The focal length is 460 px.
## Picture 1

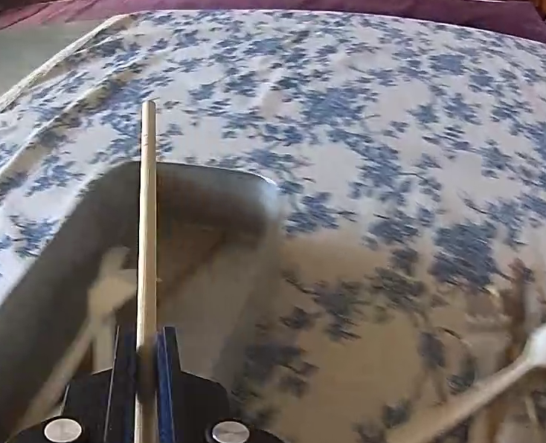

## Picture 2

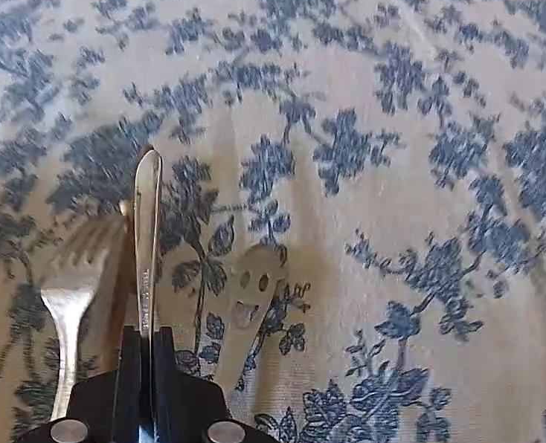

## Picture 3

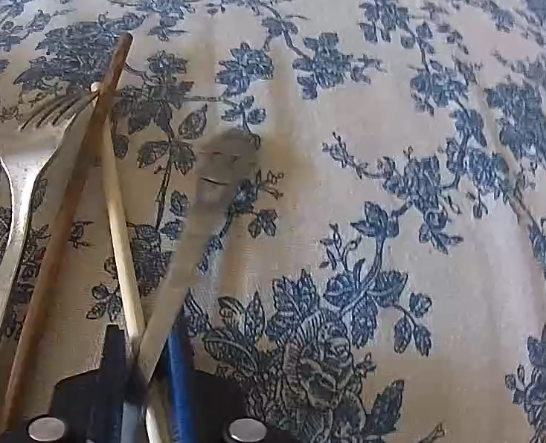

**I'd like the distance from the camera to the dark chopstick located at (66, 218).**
About 141 millimeters

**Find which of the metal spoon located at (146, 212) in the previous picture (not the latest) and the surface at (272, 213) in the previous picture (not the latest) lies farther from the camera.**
The surface at (272, 213) in the previous picture (not the latest)

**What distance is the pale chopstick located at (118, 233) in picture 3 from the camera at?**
About 139 millimeters

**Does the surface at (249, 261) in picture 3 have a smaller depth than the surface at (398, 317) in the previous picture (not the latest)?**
Yes

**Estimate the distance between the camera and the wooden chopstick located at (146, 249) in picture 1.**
About 140 millimeters

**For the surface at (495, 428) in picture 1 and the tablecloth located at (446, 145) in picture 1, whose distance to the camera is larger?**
The tablecloth located at (446, 145) in picture 1

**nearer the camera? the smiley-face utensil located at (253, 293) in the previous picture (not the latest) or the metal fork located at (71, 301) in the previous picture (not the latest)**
The metal fork

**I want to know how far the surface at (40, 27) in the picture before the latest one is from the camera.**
About 296 millimeters

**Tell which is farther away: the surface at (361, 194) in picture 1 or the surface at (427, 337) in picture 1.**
The surface at (361, 194) in picture 1

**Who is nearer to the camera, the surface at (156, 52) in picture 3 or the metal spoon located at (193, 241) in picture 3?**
The metal spoon located at (193, 241) in picture 3

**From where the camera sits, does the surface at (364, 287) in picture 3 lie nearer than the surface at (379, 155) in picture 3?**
Yes

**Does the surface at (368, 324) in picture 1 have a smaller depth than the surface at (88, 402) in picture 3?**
No

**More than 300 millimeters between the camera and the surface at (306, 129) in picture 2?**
No

